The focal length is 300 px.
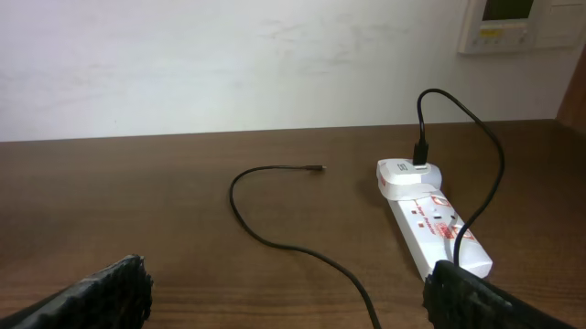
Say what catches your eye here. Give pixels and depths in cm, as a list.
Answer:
- white plug block [408, 174]: 35.0 cm

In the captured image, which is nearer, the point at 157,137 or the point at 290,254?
the point at 290,254

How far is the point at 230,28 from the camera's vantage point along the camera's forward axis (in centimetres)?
52.7

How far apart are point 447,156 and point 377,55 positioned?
222 mm

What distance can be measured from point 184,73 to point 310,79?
24.2cm

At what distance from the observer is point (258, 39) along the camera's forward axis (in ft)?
1.759

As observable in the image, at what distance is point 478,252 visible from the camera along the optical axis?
0.285 meters

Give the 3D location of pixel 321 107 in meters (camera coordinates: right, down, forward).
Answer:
(0.064, -0.114, 0.600)

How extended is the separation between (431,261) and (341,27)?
0.419m

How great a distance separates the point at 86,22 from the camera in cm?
52.2

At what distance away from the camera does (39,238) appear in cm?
36.3

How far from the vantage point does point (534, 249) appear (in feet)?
1.044

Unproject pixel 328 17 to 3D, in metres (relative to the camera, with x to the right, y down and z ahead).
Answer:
(0.067, -0.256, 0.519)

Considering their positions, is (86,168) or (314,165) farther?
(86,168)

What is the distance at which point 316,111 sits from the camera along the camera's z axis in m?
0.606

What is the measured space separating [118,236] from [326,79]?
0.431 metres

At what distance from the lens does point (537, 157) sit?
1.598ft

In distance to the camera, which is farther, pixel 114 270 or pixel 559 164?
pixel 559 164
